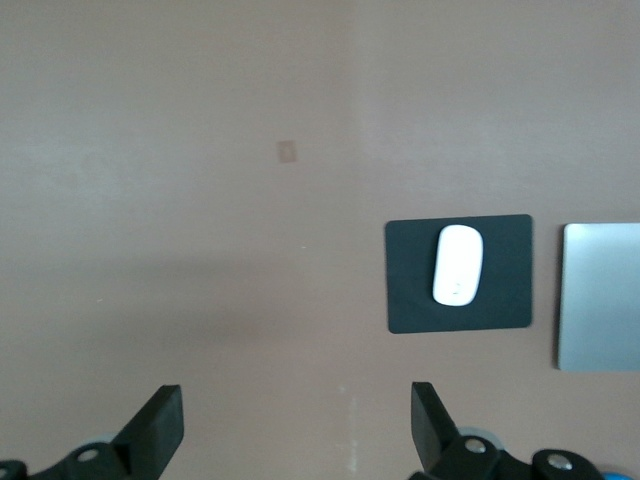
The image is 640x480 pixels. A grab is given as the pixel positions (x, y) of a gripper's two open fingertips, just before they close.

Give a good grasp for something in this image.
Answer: [[426, 261], [482, 268]]

